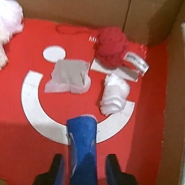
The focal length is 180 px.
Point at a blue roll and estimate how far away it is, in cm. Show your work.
Pixel: (83, 153)
Edges: (69, 154), (96, 154)
Size in the image = 96 − 69 = 27 px
Physical size ≈ 2.5 cm
Depth = focal length × physical size / size in the image = 180 × 2.5 / 27 = 16.7 cm
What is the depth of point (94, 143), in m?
0.17
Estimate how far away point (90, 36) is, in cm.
26.2
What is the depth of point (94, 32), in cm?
26.6
